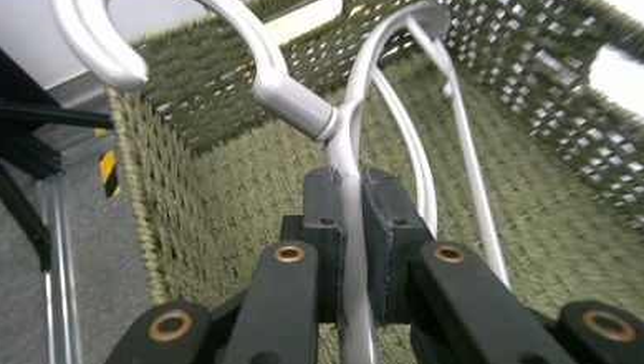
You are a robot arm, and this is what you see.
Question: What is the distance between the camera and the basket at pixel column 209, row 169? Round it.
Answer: Looks like 30 cm.

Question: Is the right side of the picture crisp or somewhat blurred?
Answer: Somewhat blurred

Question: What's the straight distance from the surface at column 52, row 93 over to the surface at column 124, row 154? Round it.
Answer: Estimated: 136 cm.

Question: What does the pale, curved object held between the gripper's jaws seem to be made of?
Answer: It seems to be made of smooth, light grey plastic.

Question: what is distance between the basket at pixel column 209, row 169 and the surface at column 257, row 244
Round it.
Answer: That's roughly 8 cm.

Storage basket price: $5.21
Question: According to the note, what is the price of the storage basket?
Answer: The storage basket is priced at $5.21.

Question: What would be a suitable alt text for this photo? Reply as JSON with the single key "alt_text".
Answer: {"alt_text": "A black gripper holding a pale grey curved object over a green woven basket"}

